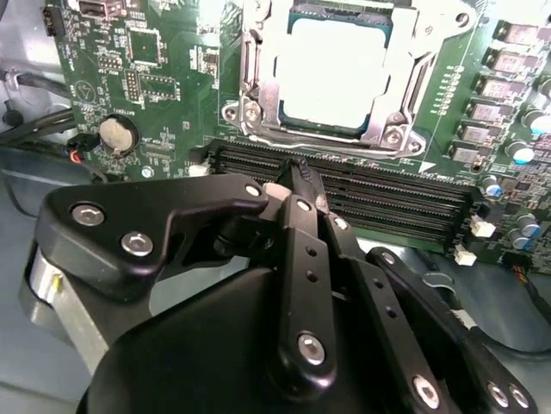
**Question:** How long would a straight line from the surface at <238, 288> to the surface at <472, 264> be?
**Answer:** 15.1 centimeters.

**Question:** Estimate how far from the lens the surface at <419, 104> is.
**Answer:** 15.7 centimeters.

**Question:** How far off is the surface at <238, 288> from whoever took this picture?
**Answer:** 8.1 centimeters.

